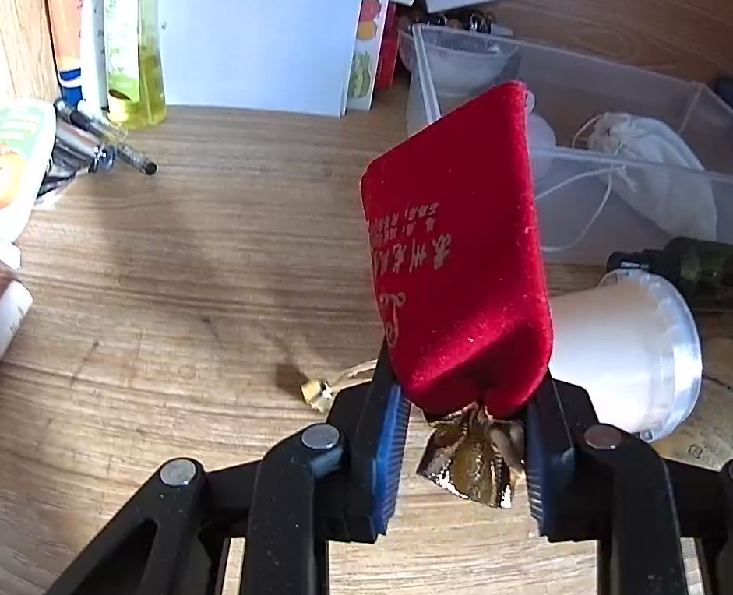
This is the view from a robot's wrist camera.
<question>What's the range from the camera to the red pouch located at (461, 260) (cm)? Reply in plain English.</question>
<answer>In this image, the depth of the red pouch located at (461, 260) is roughly 8.3 centimeters.</answer>
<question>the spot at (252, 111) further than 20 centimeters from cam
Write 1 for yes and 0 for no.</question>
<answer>1</answer>
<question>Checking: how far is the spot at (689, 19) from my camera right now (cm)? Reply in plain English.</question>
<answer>The range from the camera to the spot at (689, 19) is 35.6 centimeters.</answer>
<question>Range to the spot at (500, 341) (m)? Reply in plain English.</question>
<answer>The range from the camera to the spot at (500, 341) is 0.083 meters.</answer>
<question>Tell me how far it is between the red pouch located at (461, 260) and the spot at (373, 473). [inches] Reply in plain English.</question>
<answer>Straight-line distance, the red pouch located at (461, 260) to the spot at (373, 473): 1.6 inches.</answer>
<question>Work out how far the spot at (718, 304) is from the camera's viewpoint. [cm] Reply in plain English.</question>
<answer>The depth of the spot at (718, 304) is 21.0 centimeters.</answer>
